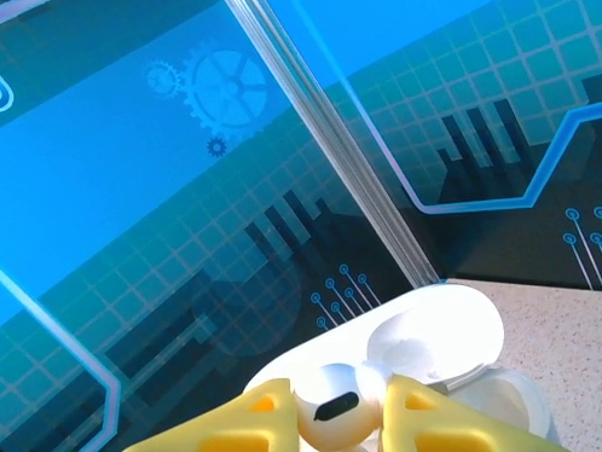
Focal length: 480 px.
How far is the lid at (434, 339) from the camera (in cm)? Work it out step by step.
Physical size ≈ 1.9 cm
Opposite edges: (416, 303), (458, 384)
Size in pixels = √((458 - 416)² + (384 - 303)²) = 91 px
Distance = focal length · physical size / size in pixels = 480 · 1.9 / 91 = 10.0 cm
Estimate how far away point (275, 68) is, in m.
0.769
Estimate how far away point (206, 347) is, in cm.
71.0
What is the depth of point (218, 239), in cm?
72.4
